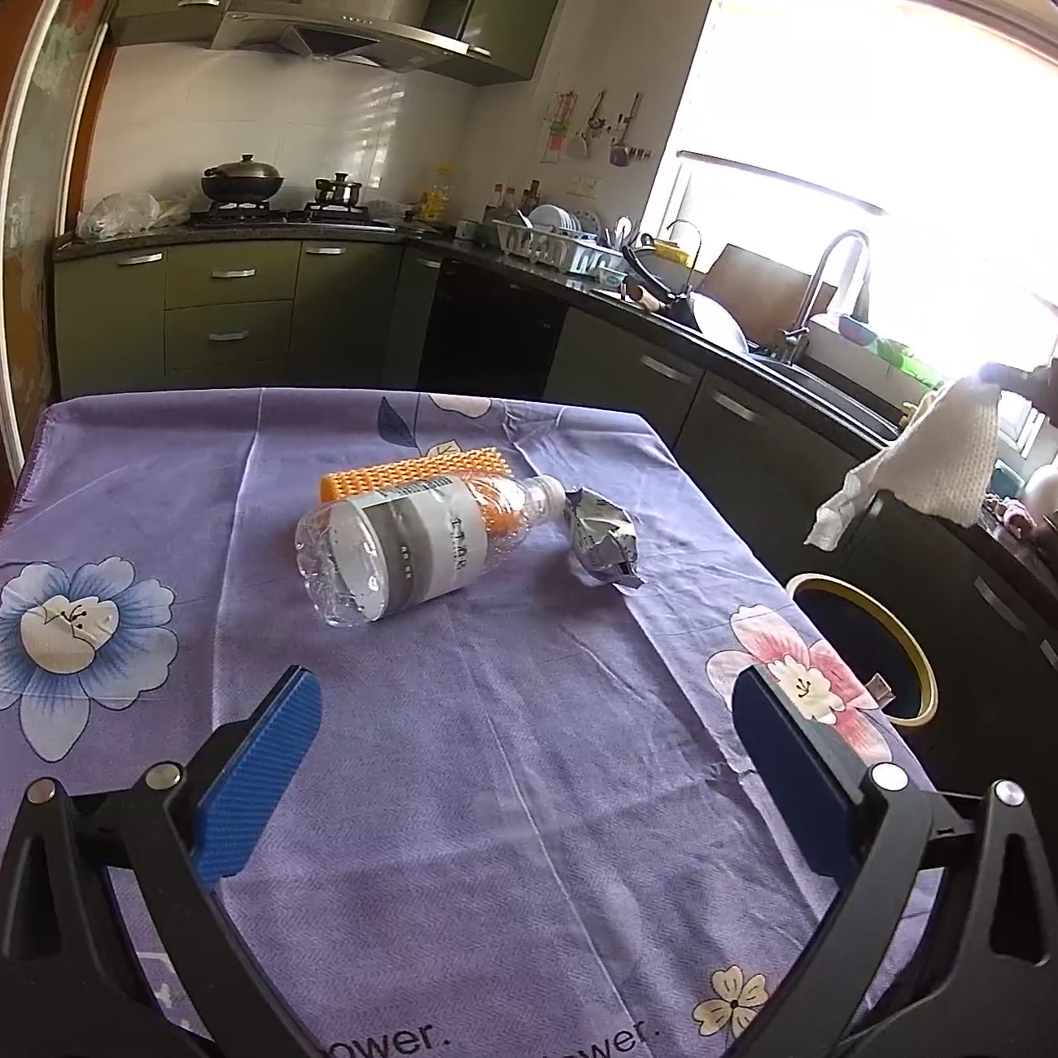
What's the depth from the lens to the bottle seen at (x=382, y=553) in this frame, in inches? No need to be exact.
10

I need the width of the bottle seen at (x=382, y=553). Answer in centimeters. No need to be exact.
6

